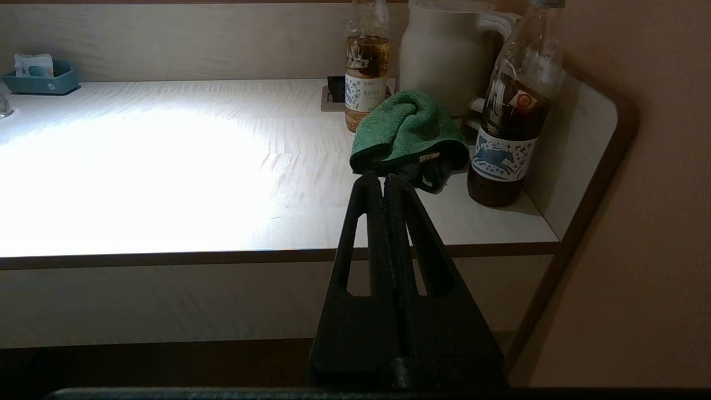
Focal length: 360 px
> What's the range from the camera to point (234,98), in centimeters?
68.5 cm from the camera.
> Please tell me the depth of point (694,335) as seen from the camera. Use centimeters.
That's 27.6 cm.
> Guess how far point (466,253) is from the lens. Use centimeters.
About 39.5 cm.
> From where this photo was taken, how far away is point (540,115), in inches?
I'd estimate 14.1 in.
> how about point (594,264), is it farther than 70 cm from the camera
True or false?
False
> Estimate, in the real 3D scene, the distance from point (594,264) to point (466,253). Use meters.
Looks like 0.133 m.
